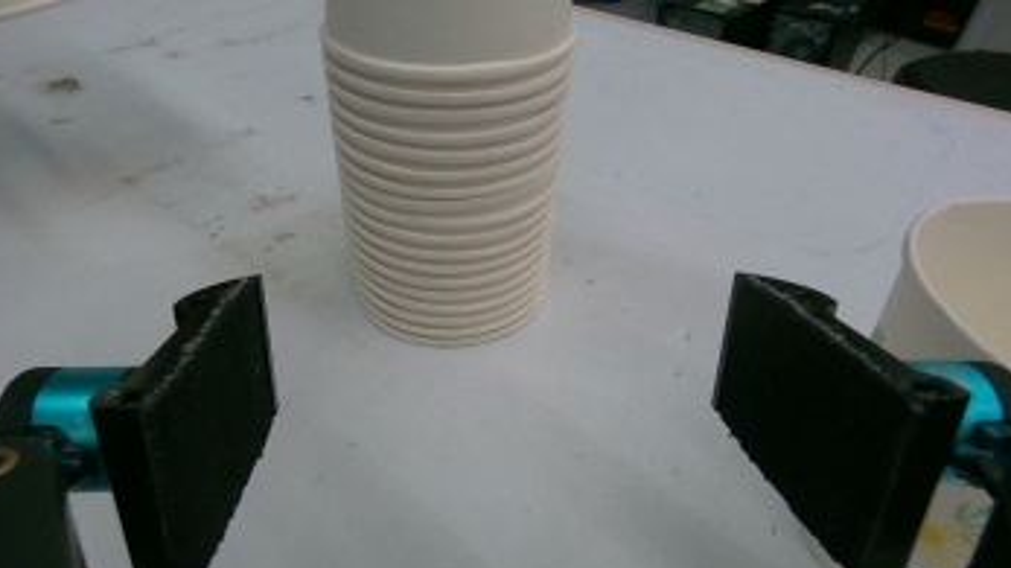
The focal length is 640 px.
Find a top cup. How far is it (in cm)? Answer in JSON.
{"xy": [412, 33], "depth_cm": 15.2}
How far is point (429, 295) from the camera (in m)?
0.203
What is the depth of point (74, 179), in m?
0.303
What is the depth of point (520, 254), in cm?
20.1
